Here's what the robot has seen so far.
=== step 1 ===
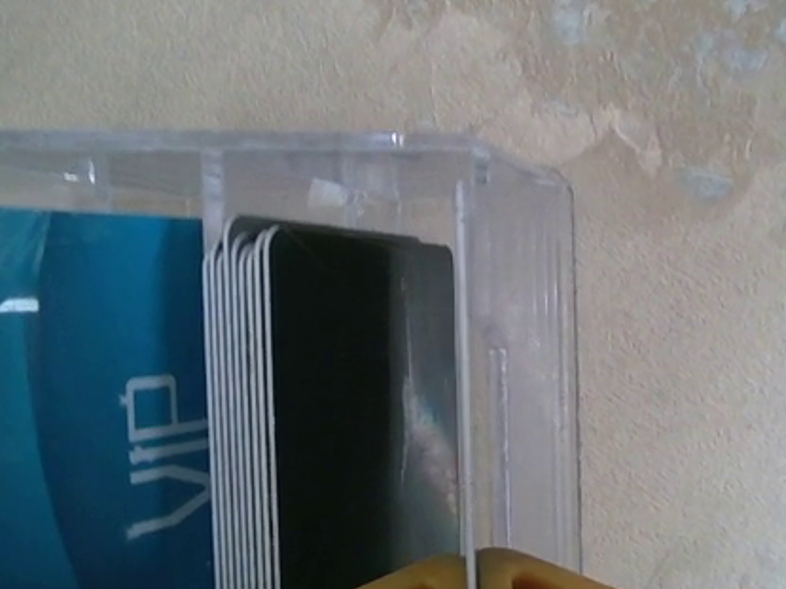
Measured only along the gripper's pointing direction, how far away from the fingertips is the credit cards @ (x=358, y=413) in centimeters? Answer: The credit cards @ (x=358, y=413): 1.3cm.
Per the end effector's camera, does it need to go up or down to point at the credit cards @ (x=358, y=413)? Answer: The answer is up.
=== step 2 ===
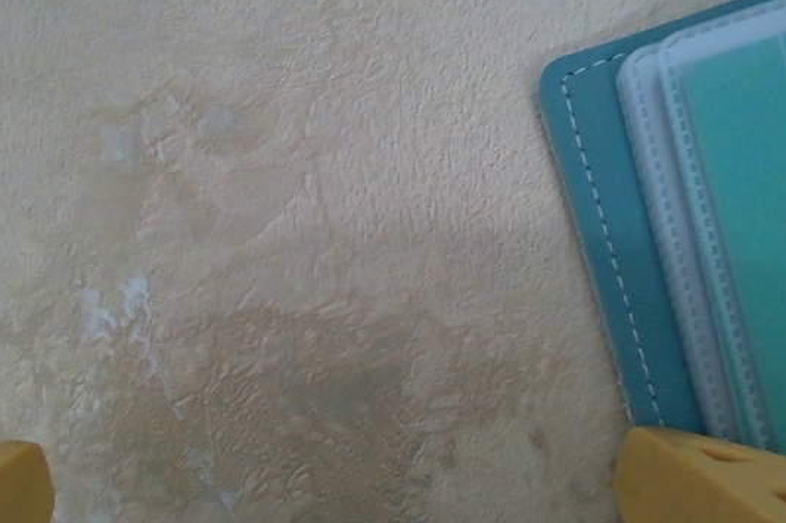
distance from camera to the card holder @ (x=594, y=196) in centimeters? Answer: Close to 9.0cm.
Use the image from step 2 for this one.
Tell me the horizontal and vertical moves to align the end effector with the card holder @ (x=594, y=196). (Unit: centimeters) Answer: 4.2cm right and 4.0cm up to line up with the card holder @ (x=594, y=196).
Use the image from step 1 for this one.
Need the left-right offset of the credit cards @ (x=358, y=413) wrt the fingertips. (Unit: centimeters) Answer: Something like 1.5cm left.
